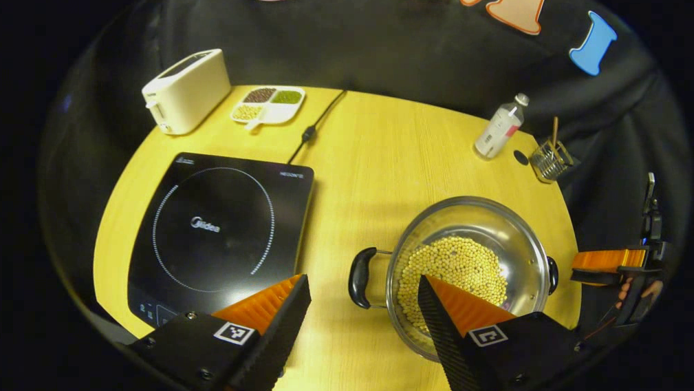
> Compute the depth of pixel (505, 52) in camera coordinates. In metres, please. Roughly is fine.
~0.30 metres
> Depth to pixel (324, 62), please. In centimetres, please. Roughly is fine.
~46 centimetres
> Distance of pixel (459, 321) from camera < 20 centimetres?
Yes
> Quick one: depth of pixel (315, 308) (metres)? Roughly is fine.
~0.25 metres
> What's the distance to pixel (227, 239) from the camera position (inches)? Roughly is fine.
~9 inches
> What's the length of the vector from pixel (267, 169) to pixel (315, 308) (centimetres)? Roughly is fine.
~23 centimetres
